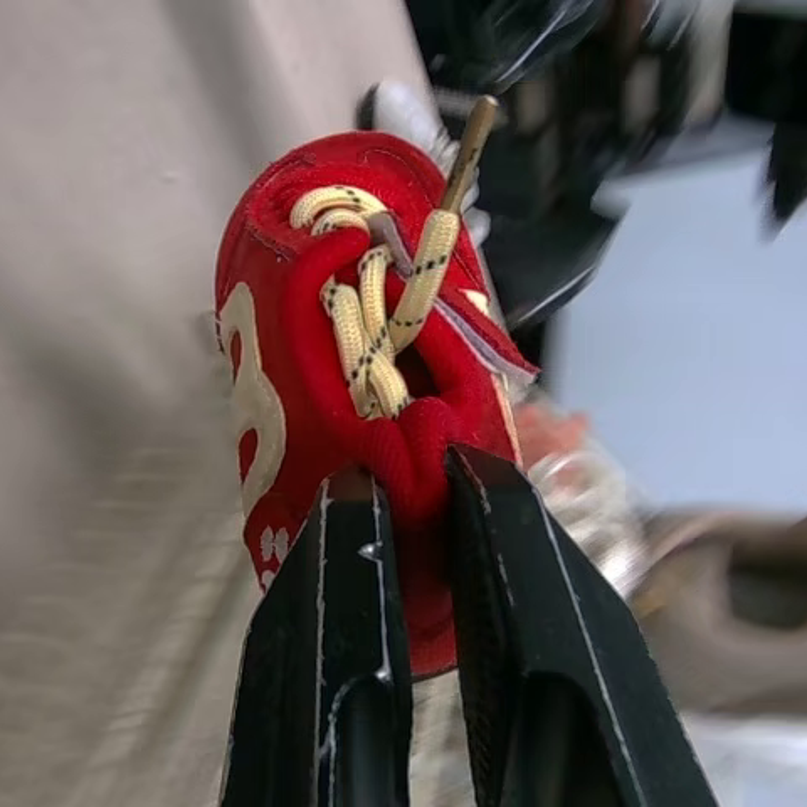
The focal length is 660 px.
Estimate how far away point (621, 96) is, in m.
0.216
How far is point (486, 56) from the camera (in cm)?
15.9
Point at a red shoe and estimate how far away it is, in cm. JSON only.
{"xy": [387, 412], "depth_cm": 9.8}
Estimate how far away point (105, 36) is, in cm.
27.7
